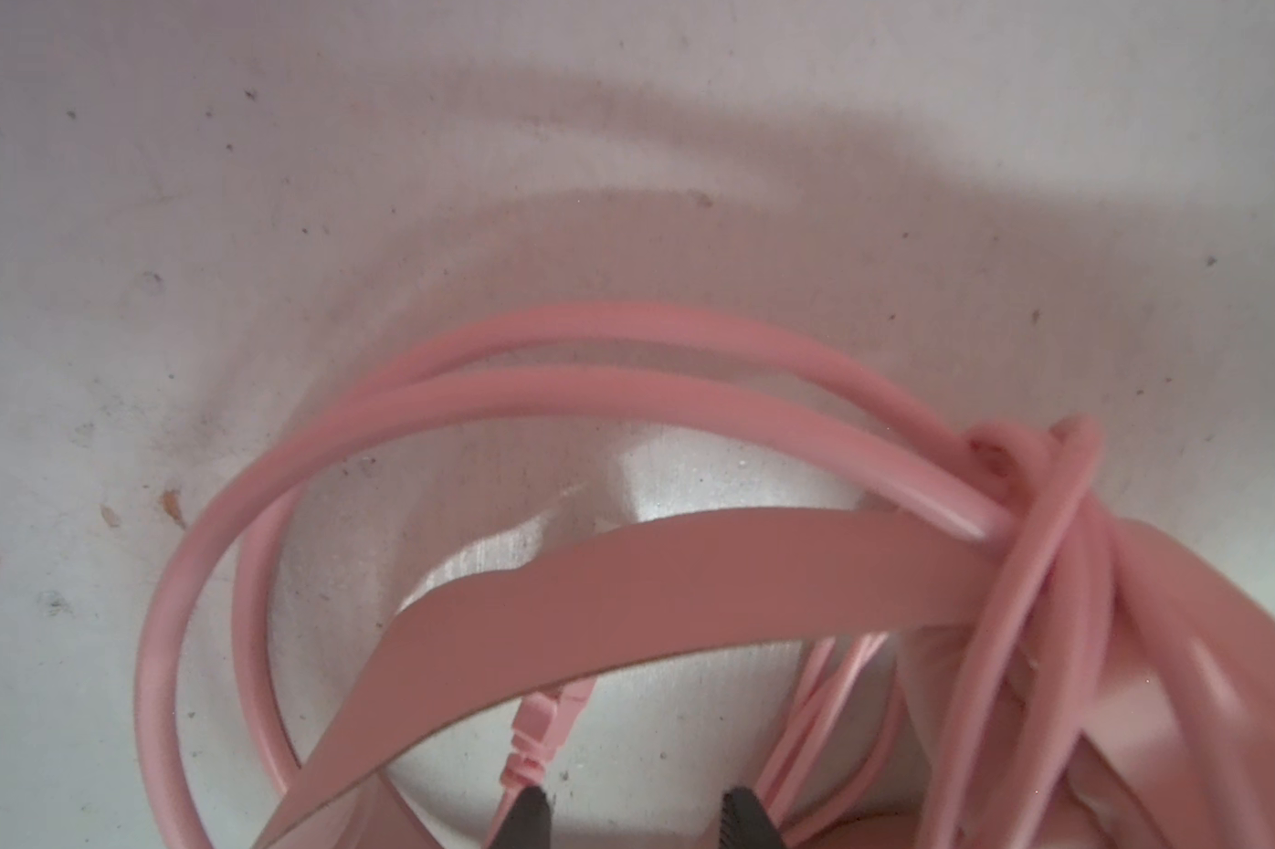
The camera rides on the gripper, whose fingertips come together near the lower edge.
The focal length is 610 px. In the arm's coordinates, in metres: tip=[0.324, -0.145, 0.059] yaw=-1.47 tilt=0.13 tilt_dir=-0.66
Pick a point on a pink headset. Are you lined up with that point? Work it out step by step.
Pink headset: at (1200, 833)
Where the gripper would land: (609, 629)
Offset right in the picture: about 0.063 m
Offset up in the picture: about 0.021 m, after correcting for the viewing angle (in raw pixels, the point is below the landing spot)
Picture right, in the arm's axes = (cos(yaw), sin(yaw)) = (cos(-1.47), sin(-1.47)) = (0.101, -0.995)
Picture up, in the arm's axes = (-sin(yaw), cos(yaw)) = (0.995, 0.101)
Move = offset right * picture right + offset up * picture up = 0.063 * (0.101, -0.995) + 0.021 * (0.995, 0.101) = (0.027, -0.061) m
Goal = tip + move = (0.324, -0.145) + (0.027, -0.061) = (0.351, -0.206) m
Distance to move = sqrt(0.027^2 + (-0.061)^2) = 0.067 m
Lined up (within 0.02 m)? 0.067 >= 0.02, so no
